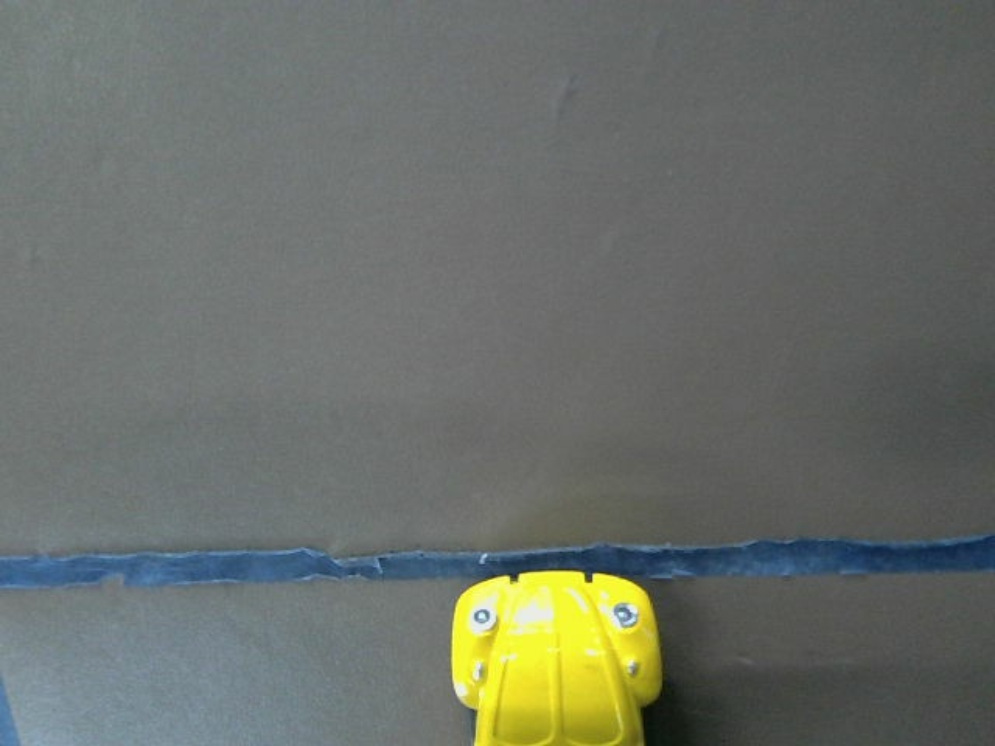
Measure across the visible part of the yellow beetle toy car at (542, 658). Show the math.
Actual size: about 4.6 cm
Edges: (453, 658), (661, 658)
Size in the image = 661 - 453 = 208 px
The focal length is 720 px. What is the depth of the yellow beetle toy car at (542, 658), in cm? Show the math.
Distance from the camera = focal length * actual size / size in the image = 720 * 4.6 / 208 = 15.9 cm
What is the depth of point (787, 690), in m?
0.184
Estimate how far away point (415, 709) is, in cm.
19.3
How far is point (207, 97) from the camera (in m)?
0.155
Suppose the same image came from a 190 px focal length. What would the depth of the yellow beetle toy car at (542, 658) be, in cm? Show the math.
Distance from the camera = focal length * actual size / size in the image = 190 * 4.6 / 208 = 4.2 cm
